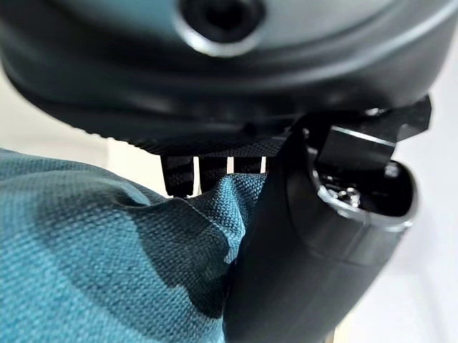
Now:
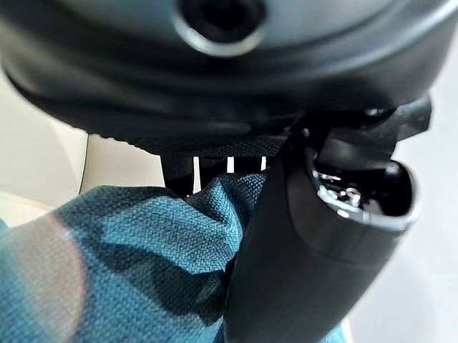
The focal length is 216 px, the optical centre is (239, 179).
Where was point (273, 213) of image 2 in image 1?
on the gripper
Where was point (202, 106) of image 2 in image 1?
on the gripper
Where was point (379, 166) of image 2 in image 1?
on the gripper
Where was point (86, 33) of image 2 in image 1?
on the gripper
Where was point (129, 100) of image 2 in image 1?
on the gripper
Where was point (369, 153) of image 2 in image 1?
on the gripper
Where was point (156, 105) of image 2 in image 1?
on the gripper
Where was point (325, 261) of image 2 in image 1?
on the gripper
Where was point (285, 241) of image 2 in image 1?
on the gripper
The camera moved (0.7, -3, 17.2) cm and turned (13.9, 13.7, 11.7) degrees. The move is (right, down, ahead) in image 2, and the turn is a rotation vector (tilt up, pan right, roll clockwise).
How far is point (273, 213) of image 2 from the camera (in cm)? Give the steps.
In image 1: it moves with the camera, so can't triangulate
Depth ≈ 8.4 cm
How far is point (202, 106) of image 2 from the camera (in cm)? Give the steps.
In image 1: it moves with the camera, so can't triangulate
Depth ≈ 6.3 cm
